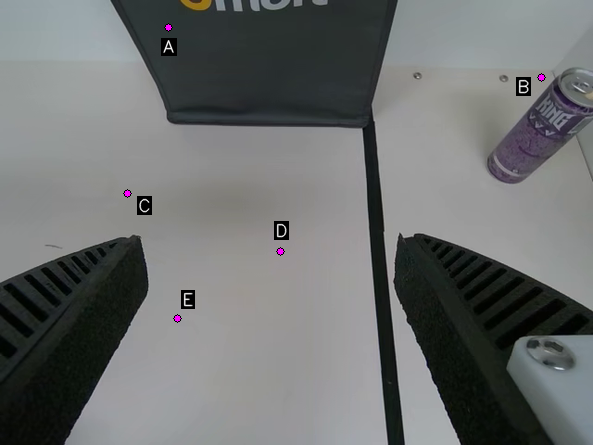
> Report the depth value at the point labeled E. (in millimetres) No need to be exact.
422 millimeters
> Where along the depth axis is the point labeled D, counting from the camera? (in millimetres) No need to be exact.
458 millimeters
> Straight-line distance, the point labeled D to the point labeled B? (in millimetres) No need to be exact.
515 millimeters
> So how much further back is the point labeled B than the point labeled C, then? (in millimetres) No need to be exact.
96 millimeters
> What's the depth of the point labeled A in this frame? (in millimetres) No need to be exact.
395 millimeters
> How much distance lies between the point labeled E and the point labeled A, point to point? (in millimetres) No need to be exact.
326 millimeters
